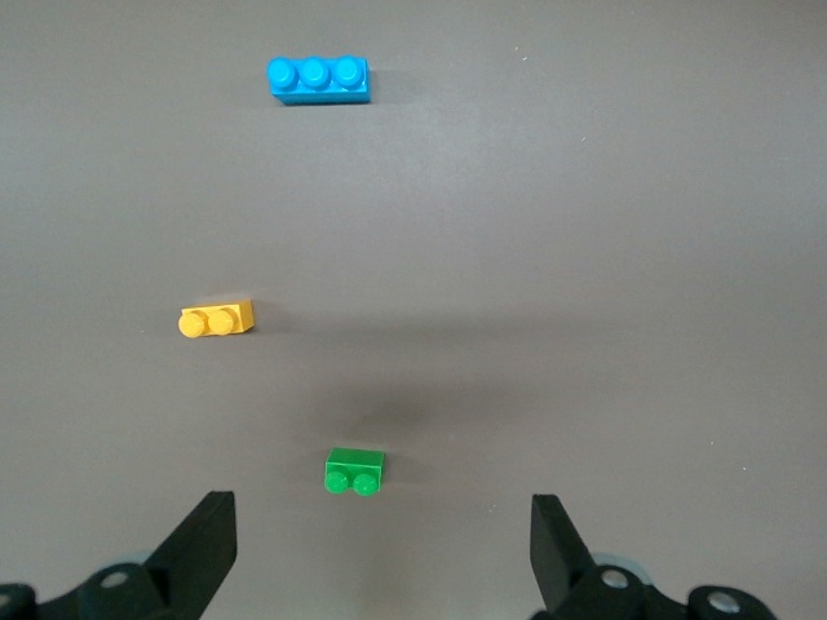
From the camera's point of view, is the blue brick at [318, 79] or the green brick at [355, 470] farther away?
the green brick
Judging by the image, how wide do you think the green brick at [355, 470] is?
0.065 m
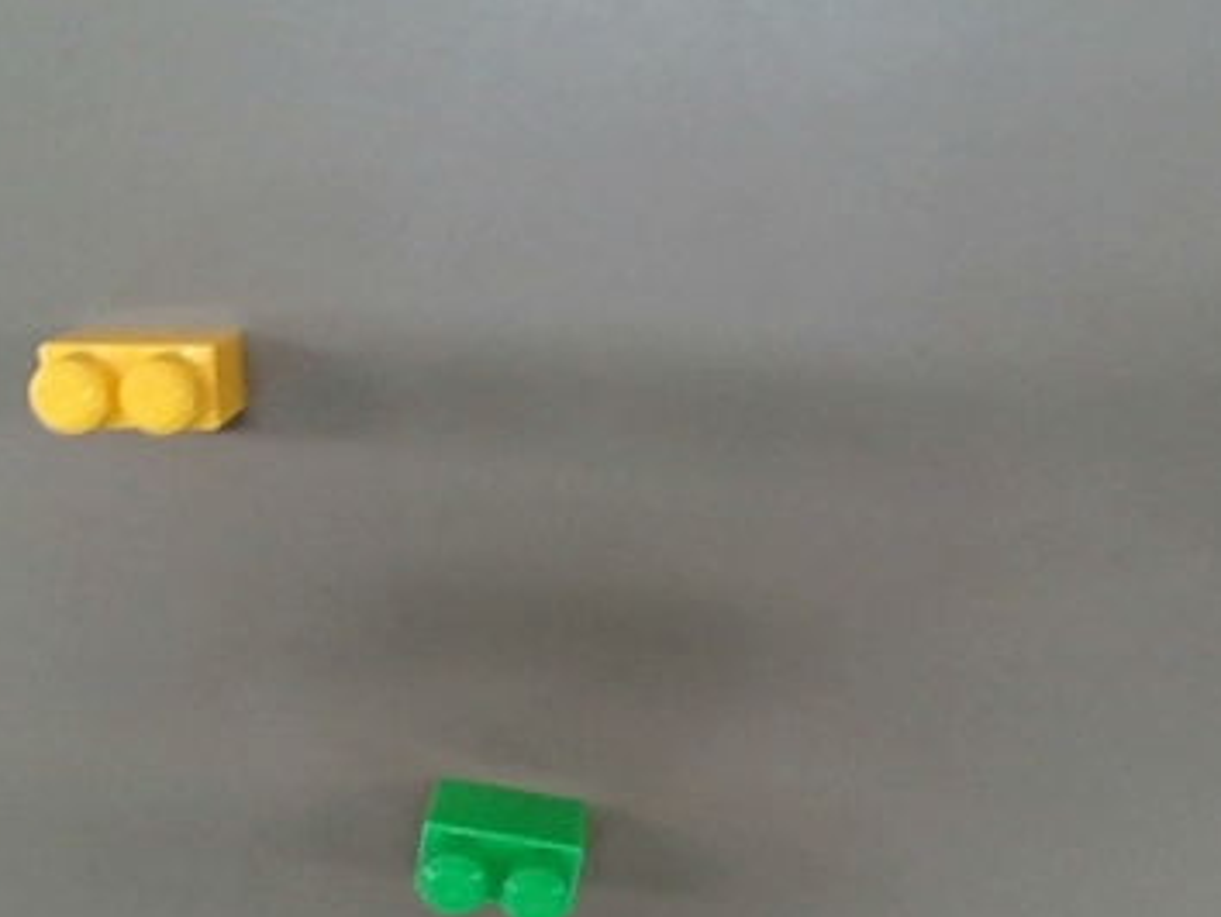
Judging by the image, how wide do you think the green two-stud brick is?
0.065 m
